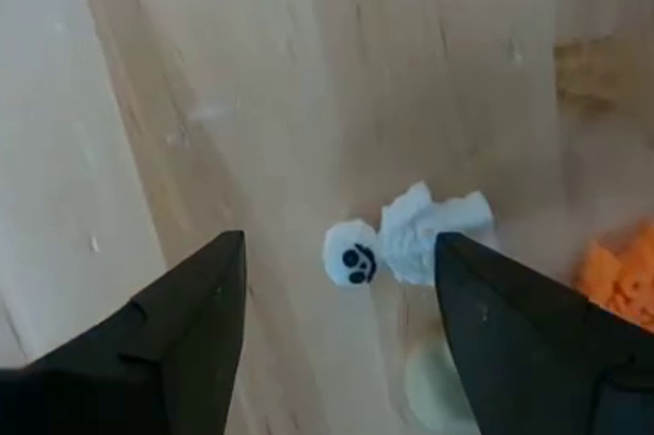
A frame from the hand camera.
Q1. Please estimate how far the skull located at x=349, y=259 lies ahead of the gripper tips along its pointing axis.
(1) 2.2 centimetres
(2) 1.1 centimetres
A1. 2

